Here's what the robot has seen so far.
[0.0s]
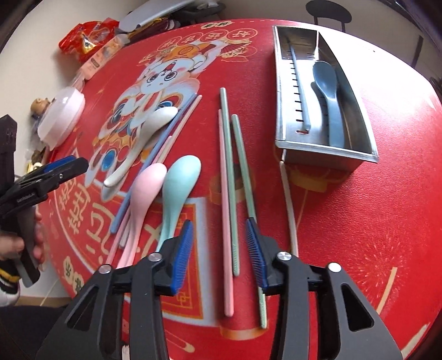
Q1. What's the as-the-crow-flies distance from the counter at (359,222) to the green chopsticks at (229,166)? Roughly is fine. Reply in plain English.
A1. I'd say 0.14 m.

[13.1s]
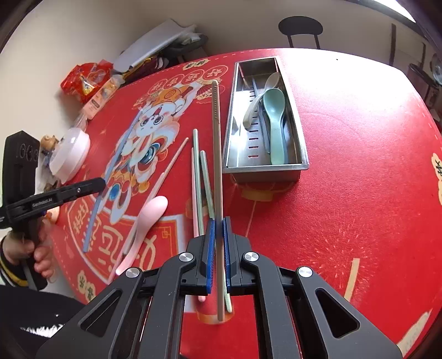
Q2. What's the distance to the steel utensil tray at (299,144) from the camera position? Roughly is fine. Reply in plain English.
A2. Approximately 0.17 m.

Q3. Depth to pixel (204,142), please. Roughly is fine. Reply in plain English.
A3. Estimated at 0.28 m.

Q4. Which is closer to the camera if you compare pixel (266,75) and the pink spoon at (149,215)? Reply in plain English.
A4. The closer one is the pink spoon at (149,215).

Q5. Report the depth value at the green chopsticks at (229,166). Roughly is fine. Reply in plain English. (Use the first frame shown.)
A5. Looks like 0.17 m.

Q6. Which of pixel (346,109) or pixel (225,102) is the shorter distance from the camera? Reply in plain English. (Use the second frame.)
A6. That's pixel (346,109).

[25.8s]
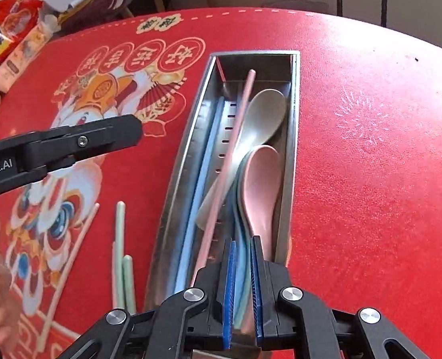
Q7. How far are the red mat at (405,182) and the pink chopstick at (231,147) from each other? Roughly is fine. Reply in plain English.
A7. Close to 0.17 m.

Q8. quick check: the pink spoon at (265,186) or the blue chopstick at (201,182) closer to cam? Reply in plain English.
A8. I'd say the pink spoon.

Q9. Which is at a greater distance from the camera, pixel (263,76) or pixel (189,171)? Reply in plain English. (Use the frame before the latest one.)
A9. Pixel (263,76) is further.

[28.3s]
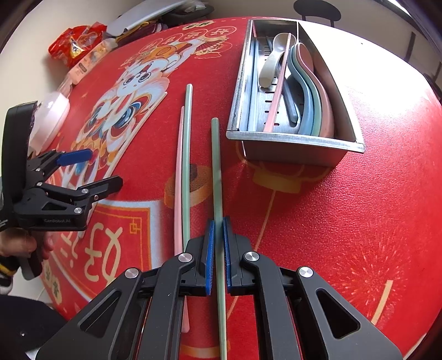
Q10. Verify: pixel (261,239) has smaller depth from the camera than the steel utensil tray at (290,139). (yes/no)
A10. No

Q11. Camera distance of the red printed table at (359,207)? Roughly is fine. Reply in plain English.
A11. It's roughly 0.10 m from the lens.

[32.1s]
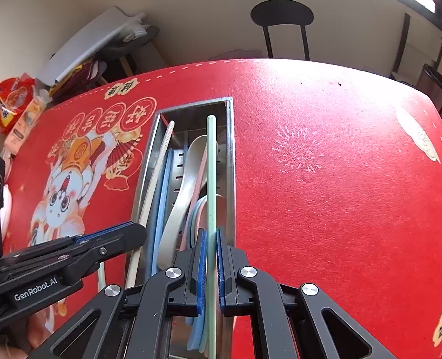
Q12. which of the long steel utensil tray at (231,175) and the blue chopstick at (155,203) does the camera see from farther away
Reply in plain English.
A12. The farther one is the blue chopstick.

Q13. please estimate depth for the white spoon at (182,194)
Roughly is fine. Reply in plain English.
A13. It's roughly 0.19 m from the lens.

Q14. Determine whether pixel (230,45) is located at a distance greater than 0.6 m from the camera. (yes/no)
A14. Yes

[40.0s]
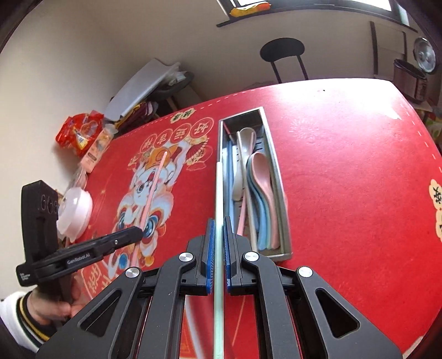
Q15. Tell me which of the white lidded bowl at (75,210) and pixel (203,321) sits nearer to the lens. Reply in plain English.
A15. Pixel (203,321), it seems.

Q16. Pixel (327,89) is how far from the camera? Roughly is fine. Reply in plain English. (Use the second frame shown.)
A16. Close to 0.24 m.

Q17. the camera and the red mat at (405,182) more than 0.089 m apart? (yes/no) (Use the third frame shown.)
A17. Yes

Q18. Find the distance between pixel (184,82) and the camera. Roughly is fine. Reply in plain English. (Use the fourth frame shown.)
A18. Roughly 0.21 m.

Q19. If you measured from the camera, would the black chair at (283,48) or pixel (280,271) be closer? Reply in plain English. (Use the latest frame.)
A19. Going with pixel (280,271).

